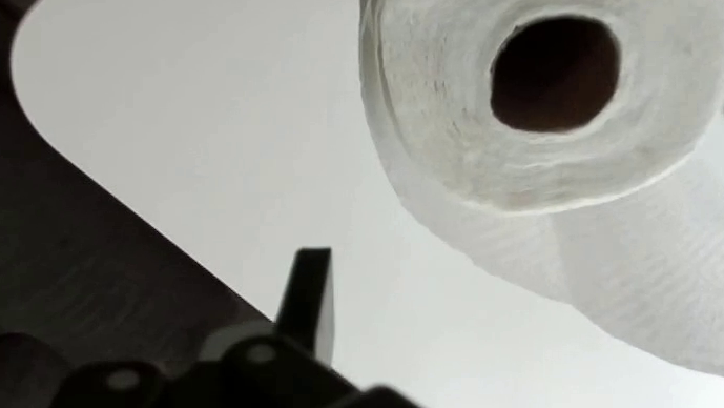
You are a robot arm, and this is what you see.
(1) What depth does the camera see the roll @ (447, 36) at, in centimeters?
Solution: Approximately 24.9 centimetres.
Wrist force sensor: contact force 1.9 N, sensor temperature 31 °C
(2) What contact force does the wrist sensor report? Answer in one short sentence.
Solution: The wrist sensor reports a contact force of 1.9 N.
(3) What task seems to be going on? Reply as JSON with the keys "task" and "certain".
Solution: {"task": "possibly reaching for the paper roll", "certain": false}
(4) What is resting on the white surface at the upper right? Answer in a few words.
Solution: A roll of white paper
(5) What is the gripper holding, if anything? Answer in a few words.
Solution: Nothing visible
